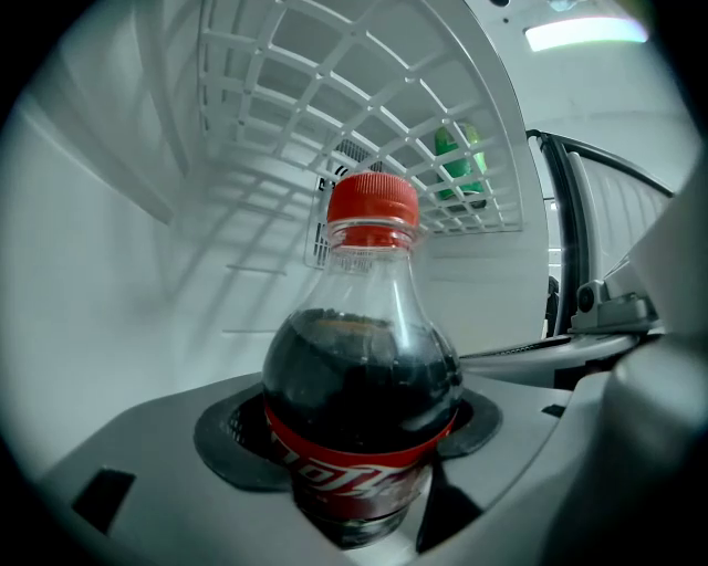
[request] closer to camera: the surface at 425,369 or the surface at 382,272?
[reply] The surface at 425,369
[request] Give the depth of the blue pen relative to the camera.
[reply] No blue pen in this image
[request] Find a cola bottle and give the pixel.
[reply] 361,387
